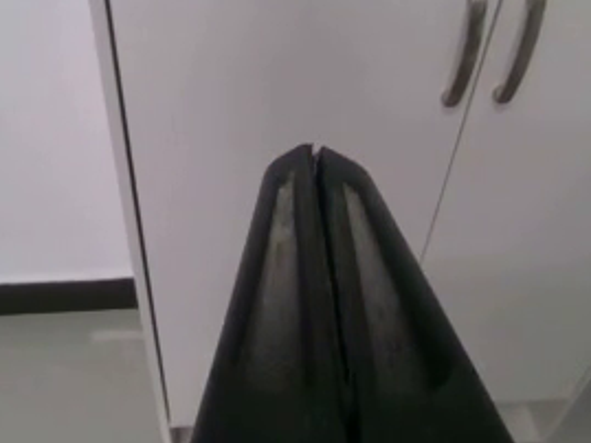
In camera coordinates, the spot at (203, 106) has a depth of 45.9 cm.
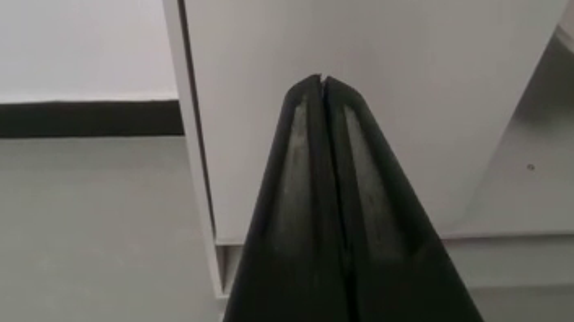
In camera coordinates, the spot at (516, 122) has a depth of 63.0 cm.
